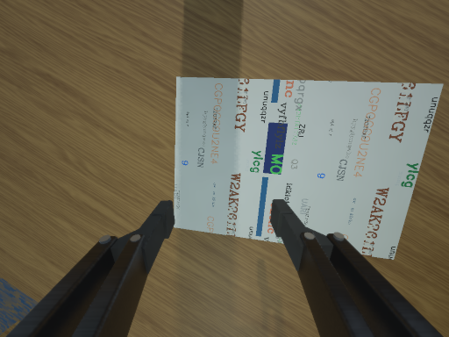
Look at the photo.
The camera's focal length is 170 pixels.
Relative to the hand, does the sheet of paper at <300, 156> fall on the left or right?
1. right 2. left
1
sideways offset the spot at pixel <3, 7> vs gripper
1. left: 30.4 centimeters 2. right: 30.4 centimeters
1
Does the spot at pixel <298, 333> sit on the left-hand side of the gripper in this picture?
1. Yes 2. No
2
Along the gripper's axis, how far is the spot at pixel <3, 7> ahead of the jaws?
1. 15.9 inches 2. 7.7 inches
2
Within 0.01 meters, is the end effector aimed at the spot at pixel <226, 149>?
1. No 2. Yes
1
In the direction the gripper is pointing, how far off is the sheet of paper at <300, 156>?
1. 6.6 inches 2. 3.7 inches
2
